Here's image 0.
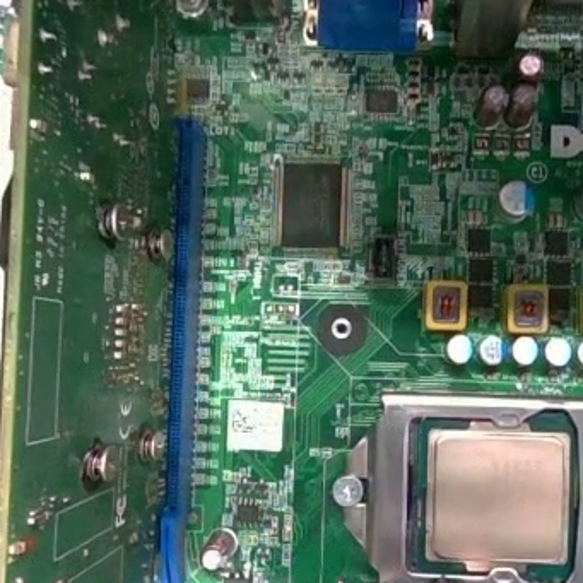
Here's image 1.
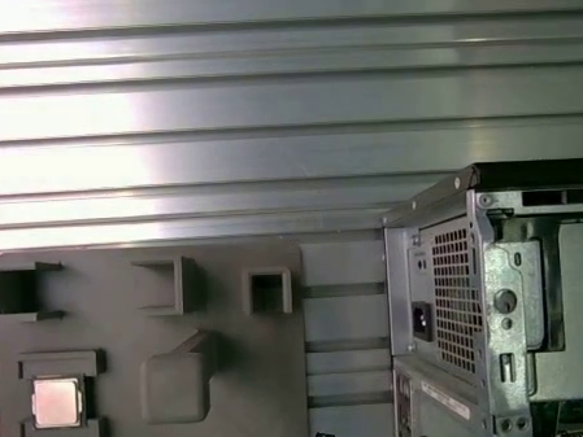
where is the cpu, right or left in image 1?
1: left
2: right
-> 1: left
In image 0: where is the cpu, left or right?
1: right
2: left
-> 1: right
